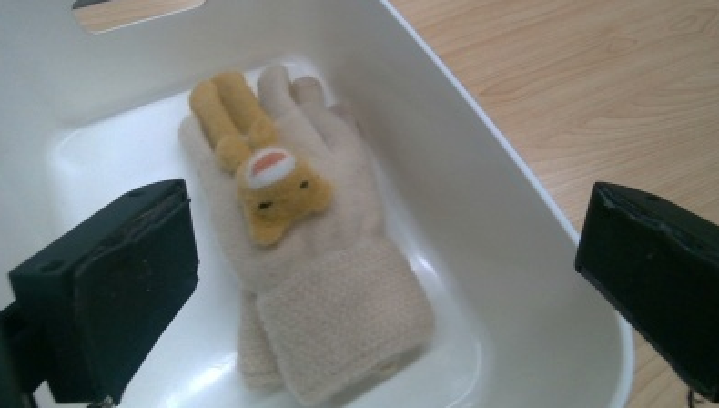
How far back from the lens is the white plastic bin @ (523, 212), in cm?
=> Close to 14.7 cm.
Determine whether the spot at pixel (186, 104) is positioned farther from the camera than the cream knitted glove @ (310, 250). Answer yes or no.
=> yes
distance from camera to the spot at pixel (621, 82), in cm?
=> The depth is 30.2 cm.
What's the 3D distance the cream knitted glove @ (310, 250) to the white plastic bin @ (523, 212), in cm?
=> My estimate is 8.8 cm.
